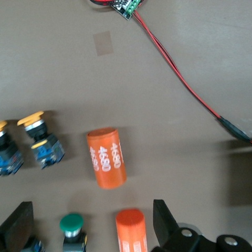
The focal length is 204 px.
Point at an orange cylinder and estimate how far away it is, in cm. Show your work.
Pixel: (132, 230)
Edge pixels: (117, 231), (145, 229)
Span in the image = sqrt((145 - 117)^2 + (231 - 229)^2) = 28 px
True span: about 4.4 cm
Distance from the camera = focal length * true span / span in the image = 204 * 4.4 / 28 = 32.1 cm
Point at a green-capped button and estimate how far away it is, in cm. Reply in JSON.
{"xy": [72, 225], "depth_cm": 32.3}
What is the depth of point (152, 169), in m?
0.326
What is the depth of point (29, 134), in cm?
29.0
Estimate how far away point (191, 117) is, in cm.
30.4
